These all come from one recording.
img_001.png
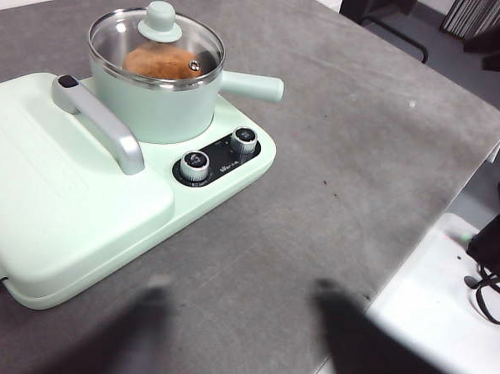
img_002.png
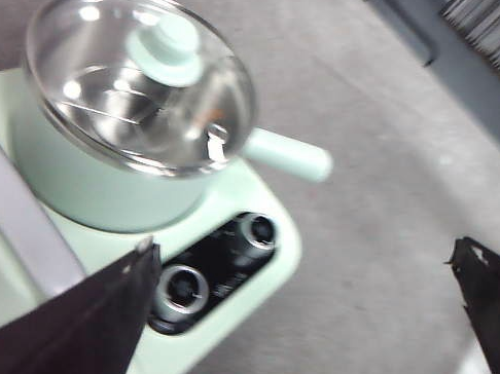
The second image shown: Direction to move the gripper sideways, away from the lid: right.
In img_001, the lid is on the left.
